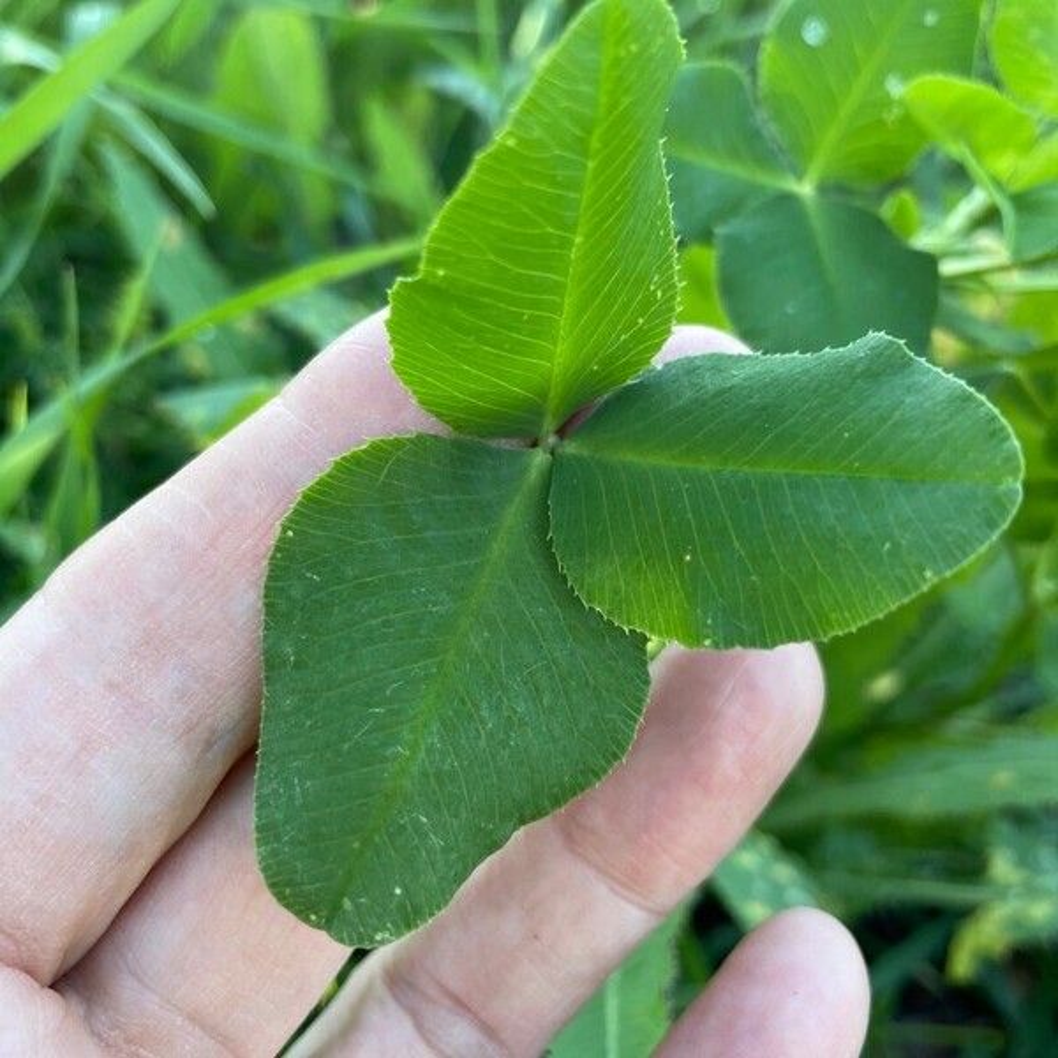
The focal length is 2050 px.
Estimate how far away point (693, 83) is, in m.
0.234
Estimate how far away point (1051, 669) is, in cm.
27.0
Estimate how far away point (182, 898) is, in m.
0.239
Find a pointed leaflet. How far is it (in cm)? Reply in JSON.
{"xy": [425, 683], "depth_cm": 19.9}
